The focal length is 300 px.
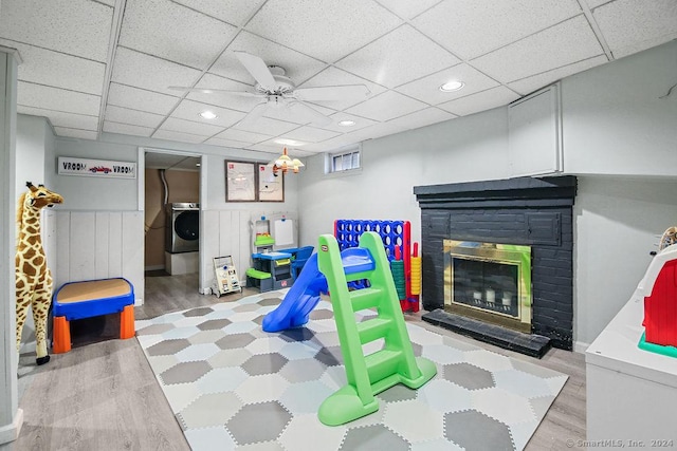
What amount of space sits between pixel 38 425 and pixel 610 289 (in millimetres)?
4679

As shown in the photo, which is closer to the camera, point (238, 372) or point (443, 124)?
point (238, 372)

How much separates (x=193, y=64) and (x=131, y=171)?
9.78 ft

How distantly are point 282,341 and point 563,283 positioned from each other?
2979 mm

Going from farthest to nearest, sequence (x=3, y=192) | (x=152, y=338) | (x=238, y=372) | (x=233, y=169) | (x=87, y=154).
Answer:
1. (x=233, y=169)
2. (x=87, y=154)
3. (x=152, y=338)
4. (x=238, y=372)
5. (x=3, y=192)

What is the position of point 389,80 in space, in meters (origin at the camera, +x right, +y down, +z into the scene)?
(0.46, -1.31, 2.74)

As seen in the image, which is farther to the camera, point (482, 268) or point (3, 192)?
point (482, 268)

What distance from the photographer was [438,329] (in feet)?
12.0

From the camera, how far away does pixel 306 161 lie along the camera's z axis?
6473 millimetres

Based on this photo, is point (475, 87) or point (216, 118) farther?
point (216, 118)

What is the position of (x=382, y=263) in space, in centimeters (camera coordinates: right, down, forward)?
(39, 34, 270)

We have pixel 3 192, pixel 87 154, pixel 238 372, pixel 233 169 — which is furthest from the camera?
pixel 233 169

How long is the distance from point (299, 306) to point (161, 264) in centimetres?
594

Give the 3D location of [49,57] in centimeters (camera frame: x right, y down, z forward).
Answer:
(-207, -120, 217)

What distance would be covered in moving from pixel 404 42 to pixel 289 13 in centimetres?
82

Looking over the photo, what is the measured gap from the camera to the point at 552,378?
99.2 inches

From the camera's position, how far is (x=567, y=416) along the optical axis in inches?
81.1

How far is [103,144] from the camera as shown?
4.39m

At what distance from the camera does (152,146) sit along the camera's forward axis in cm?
474

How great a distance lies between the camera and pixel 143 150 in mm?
4684

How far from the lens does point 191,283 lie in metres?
6.18

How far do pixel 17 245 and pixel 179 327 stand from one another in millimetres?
1750

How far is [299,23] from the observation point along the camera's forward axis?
6.31 feet
